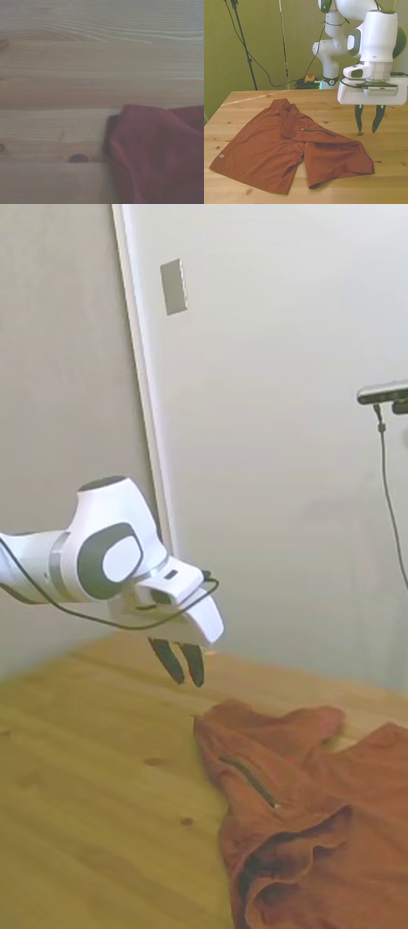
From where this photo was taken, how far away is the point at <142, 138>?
0.276 meters
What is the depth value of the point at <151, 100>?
0.288 meters
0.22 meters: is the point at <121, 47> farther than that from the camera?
yes
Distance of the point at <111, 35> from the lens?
0.314 meters
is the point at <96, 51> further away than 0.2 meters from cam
yes
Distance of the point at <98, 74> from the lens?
0.297 meters
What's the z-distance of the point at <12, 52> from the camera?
0.305 meters
